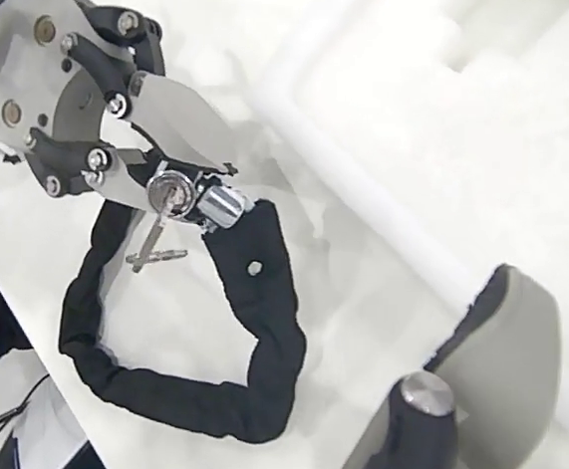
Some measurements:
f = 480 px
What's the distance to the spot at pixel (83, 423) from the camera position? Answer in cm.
33.6

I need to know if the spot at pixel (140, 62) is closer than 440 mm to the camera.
Yep

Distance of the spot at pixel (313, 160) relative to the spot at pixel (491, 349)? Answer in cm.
16.3

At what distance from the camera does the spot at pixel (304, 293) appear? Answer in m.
0.280

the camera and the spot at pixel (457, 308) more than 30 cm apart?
Nope

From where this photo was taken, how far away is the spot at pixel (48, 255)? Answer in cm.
36.9

